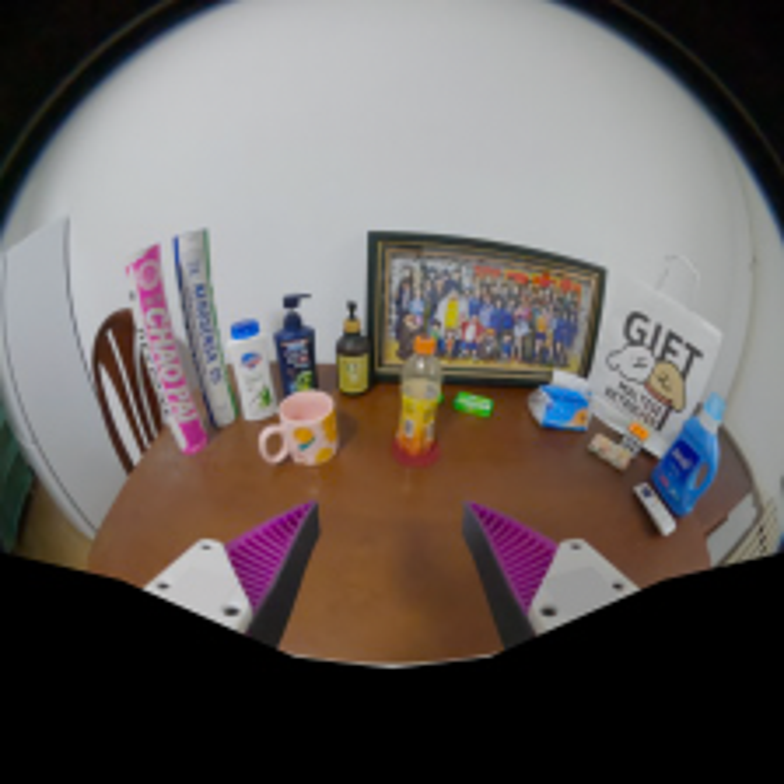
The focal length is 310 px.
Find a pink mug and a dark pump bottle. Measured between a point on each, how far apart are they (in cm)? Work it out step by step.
Pink mug: at (313, 442), depth: about 47.9 cm
Dark pump bottle: at (351, 348), depth: about 62.6 cm
Difference across the image: about 17.7 cm
Depth difference = 62.6 - 47.9 = 14.7 cm
Distance = sqrt(difference across the image^2 + depth difference^2) = sqrt(17.7^2 + 14.7^2) = 23.0 cm
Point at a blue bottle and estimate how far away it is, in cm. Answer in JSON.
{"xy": [295, 344], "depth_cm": 55.3}
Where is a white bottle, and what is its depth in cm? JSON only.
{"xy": [250, 351], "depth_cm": 52.0}
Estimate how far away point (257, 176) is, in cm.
56.2
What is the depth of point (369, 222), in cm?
64.5
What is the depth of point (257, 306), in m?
0.742
